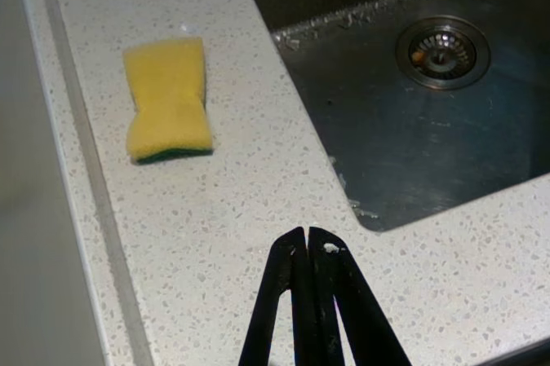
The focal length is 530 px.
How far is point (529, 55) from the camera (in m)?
0.671
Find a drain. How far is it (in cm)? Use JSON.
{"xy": [444, 48], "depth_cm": 68.8}
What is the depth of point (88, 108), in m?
0.398
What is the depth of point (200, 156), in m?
0.378
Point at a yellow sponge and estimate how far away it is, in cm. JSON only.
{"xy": [164, 64], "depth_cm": 37.9}
